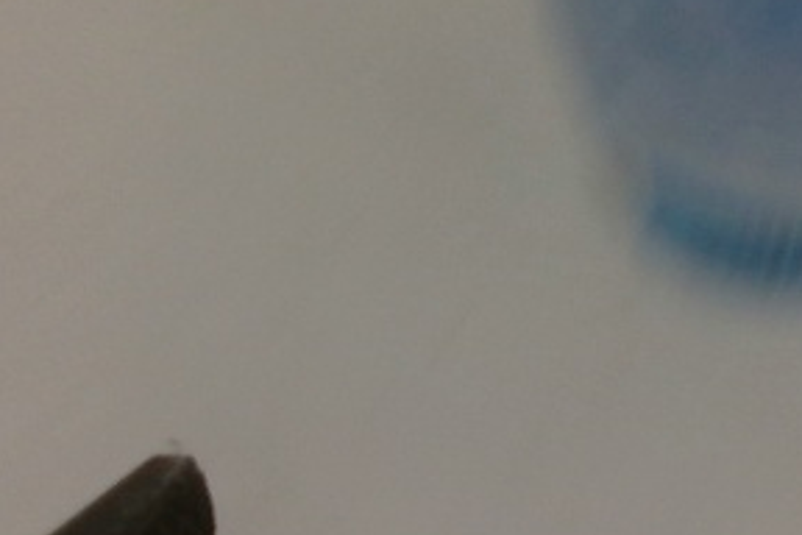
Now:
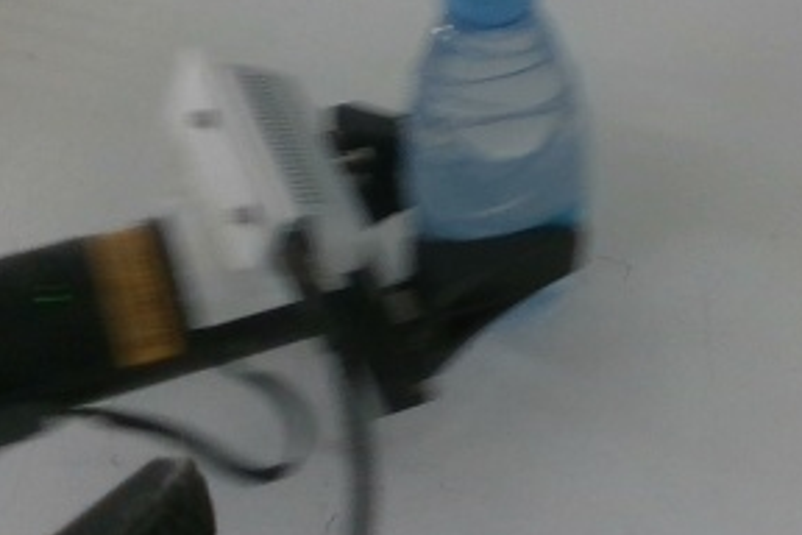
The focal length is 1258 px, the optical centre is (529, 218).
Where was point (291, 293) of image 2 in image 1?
moved
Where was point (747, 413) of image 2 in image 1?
out of view
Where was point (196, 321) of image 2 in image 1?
moved
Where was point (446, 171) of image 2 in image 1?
moved
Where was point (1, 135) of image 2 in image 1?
out of view
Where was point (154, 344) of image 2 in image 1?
moved
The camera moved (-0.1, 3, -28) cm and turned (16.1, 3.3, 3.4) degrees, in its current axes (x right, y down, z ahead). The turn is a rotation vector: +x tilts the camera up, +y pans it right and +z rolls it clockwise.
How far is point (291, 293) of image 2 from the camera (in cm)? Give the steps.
In image 1: it moved, so can't triangulate
Estimated depth ~ 38.6 cm
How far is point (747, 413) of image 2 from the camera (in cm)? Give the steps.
In image 1: out of view, so can't triangulate
Estimated depth ~ 48.8 cm
